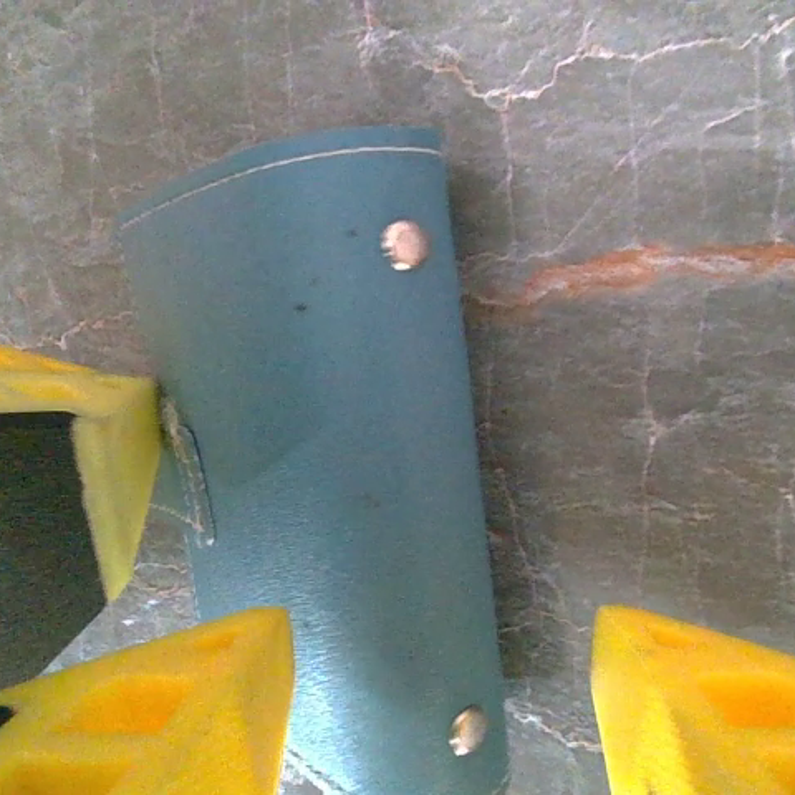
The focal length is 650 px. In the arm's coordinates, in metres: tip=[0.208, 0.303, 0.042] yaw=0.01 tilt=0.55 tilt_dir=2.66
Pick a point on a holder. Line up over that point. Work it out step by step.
Holder: at (317, 413)
Where the gripper would land: (470, 605)
Offset right in the image ~ -0.018 m
Offset up in the image ~ 0.031 m
Image right, in the arm's axes = (cos(yaw), sin(yaw)) = (cos(0.01), sin(0.01)) = (1.000, 0.010)
Image up, in the arm's axes = (-sin(yaw), cos(yaw)) = (-0.010, 1.000)
Move = offset right * image right + offset up * image up = -0.018 * (1.000, 0.010) + 0.031 * (-0.010, 1.000) = (-0.018, 0.031) m
Target = tip + move = (0.208, 0.303) + (-0.018, 0.031) = (0.190, 0.334) m
Distance to move = sqrt((-0.018)**2 + 0.031**2) = 0.036 m
Lined up to begin with (within 0.02 m)? 0.036 >= 0.02, so no
